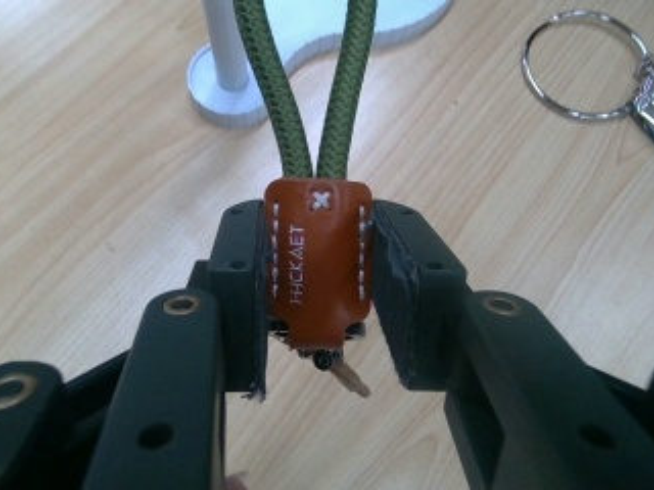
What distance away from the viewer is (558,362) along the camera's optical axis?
0.066m

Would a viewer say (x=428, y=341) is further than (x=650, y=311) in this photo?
No

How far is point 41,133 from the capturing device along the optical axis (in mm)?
268

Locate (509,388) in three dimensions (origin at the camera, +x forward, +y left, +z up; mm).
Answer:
(62, -25, -20)

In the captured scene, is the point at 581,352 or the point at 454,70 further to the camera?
the point at 454,70

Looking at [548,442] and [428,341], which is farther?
[428,341]

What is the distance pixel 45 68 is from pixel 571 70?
0.362 m

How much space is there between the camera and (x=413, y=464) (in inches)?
9.54

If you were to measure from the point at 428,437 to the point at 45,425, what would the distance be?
22.9cm

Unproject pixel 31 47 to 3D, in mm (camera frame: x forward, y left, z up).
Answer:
(284, 200, 134)

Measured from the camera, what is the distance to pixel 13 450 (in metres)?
0.047

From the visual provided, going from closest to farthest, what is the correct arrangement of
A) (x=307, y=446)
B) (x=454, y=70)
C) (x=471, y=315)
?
(x=471, y=315)
(x=307, y=446)
(x=454, y=70)

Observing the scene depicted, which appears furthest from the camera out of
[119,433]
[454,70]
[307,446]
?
[454,70]

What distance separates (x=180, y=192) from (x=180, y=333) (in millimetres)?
217

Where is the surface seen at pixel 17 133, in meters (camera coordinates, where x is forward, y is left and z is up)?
(0.266, 0.197, 0.071)

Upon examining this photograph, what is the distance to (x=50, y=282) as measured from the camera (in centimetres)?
24.4

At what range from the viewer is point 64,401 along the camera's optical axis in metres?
0.060

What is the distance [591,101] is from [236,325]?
0.332 m

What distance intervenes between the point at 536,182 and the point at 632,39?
145 millimetres

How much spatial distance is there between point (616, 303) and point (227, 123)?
10.34 inches

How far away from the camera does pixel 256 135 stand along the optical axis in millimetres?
284

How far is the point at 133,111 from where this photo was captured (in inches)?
10.99

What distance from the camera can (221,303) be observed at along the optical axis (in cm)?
7.8
